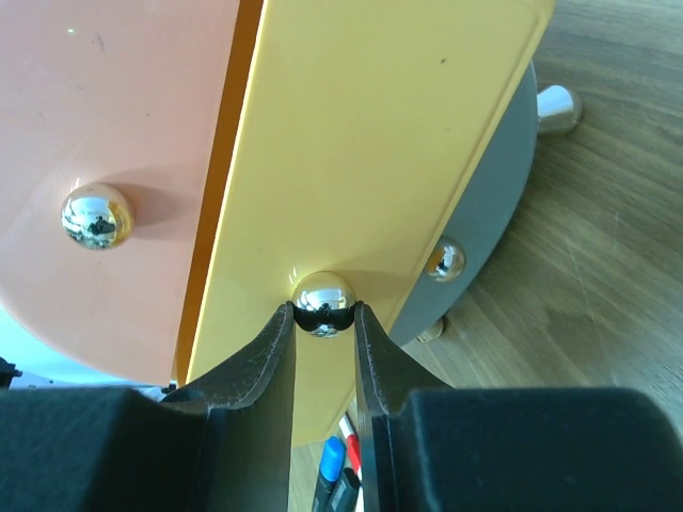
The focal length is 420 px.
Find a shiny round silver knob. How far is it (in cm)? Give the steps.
Location: (444, 266)
Endpoints: (436, 281), (457, 244)
Span in the image = sqrt((457 - 436)^2 + (281 - 244)^2) = 43 px
Actual span ≈ 2.1 cm
Distance = focal length * actual span / span in the image = 420 * 2.1 / 43 = 20.5 cm
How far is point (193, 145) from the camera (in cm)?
14.1
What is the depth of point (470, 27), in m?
0.105
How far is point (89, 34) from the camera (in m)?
0.121
